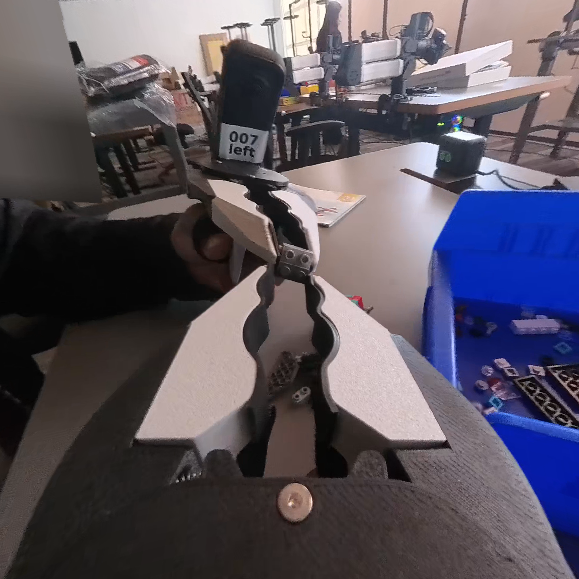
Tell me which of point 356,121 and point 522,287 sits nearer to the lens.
point 522,287
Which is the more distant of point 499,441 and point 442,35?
point 442,35
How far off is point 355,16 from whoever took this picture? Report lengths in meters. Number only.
4.48
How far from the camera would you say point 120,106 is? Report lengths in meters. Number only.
1.49
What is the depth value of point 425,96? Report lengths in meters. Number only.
1.27
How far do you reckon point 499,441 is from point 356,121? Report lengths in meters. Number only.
1.80
